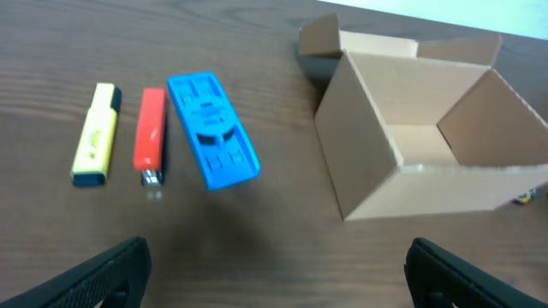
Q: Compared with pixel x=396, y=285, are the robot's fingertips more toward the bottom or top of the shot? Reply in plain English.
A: The robot's fingertips are closer to the top edge than pixel x=396, y=285.
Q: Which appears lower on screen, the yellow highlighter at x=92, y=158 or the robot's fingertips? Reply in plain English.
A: The robot's fingertips are lower in the picture.
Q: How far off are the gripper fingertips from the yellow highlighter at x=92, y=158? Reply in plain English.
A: The yellow highlighter at x=92, y=158 is located 8.5in from the end effector's fingertips.
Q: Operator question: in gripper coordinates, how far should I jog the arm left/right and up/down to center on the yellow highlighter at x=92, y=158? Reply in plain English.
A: The sideways and vertical offset from the gripper's axis to the yellow highlighter at x=92, y=158 is 6.2in left and 1.4in down.
